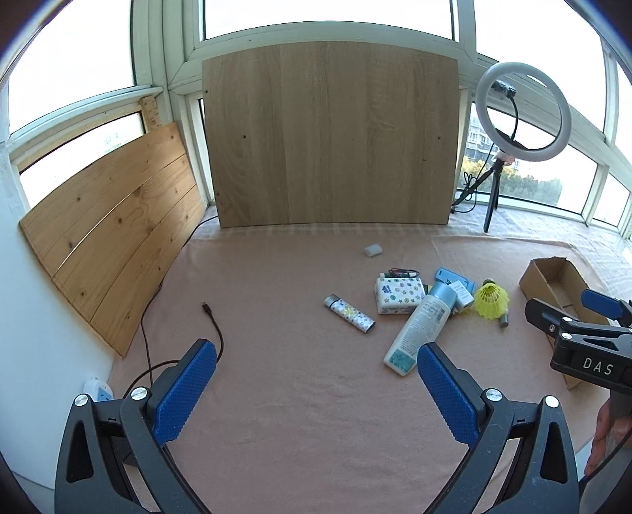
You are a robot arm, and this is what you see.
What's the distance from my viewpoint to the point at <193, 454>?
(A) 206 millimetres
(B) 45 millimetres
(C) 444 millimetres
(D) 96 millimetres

A

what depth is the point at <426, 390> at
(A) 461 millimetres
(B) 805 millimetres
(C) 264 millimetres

C

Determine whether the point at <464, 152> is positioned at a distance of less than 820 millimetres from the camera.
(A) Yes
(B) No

A

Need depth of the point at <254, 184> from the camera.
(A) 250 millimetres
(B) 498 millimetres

B

